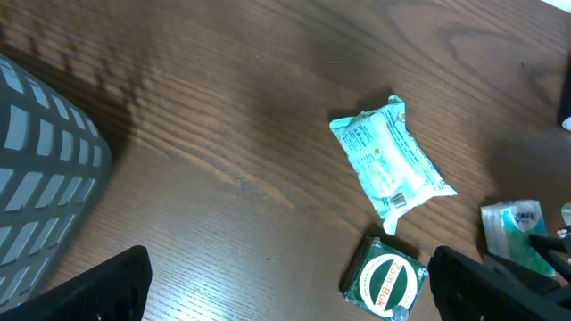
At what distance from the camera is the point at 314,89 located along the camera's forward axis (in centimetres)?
31.4

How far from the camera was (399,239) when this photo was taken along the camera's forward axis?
30.0 centimetres

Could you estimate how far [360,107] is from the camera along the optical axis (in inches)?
12.45

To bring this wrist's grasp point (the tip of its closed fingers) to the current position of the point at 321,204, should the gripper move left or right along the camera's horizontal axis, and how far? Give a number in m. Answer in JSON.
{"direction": "right", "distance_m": 0.035}

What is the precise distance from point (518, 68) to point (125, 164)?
0.455 m

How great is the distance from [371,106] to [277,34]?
0.430 ft

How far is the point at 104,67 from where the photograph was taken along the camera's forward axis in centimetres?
29.6

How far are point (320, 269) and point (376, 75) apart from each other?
0.218m

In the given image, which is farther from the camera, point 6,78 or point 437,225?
point 437,225

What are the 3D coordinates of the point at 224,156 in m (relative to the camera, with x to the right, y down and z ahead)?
(-0.065, -0.005, 0.295)

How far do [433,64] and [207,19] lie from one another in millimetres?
260

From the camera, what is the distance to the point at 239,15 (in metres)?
0.318

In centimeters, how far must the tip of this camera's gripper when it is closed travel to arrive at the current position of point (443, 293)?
4.8

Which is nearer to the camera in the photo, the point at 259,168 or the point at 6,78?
the point at 6,78

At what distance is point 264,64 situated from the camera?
313 millimetres

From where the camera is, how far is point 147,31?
0.305 meters

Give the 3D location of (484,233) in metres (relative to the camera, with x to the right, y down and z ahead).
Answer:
(0.211, 0.078, 0.310)

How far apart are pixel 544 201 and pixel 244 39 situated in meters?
0.379

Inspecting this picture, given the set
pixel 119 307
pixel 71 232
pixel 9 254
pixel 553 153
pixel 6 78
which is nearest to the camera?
pixel 119 307

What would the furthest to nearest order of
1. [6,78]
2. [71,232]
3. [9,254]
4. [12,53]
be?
1. [12,53]
2. [71,232]
3. [9,254]
4. [6,78]

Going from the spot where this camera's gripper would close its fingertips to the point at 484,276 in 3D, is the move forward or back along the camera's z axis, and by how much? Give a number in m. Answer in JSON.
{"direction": "back", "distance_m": 0.023}

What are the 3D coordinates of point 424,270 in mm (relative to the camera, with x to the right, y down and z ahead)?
(130, 105, 275)

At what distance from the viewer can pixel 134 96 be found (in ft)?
0.965

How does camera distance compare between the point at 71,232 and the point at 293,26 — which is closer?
the point at 71,232

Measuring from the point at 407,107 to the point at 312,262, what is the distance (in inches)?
7.75

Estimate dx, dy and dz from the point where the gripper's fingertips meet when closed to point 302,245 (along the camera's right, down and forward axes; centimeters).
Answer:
(1.6, 5.1, 19.5)

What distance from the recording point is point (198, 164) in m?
0.291
